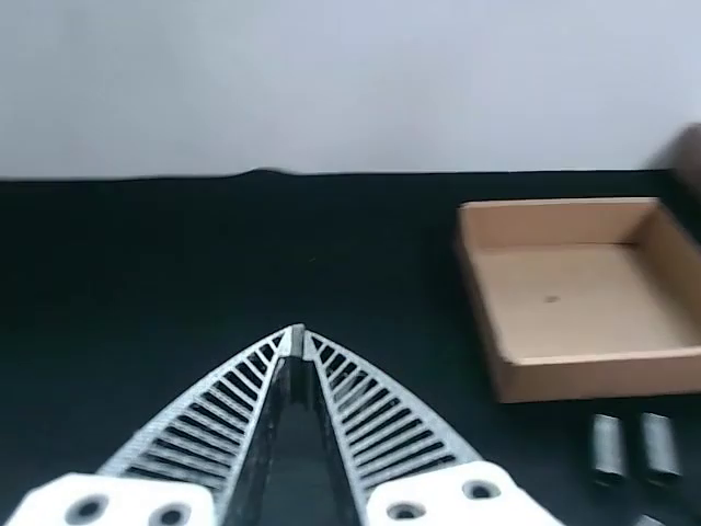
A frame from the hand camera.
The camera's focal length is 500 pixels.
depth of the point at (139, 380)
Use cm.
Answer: Roughly 29.5 centimeters.
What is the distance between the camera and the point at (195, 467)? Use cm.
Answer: Its depth is about 7.9 centimeters.
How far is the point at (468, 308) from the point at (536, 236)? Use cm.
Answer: It comes to 8.2 centimeters.
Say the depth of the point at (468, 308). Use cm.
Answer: Around 35.1 centimeters.
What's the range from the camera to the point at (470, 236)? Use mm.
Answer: Approximately 374 millimeters.
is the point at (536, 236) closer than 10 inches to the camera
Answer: No.
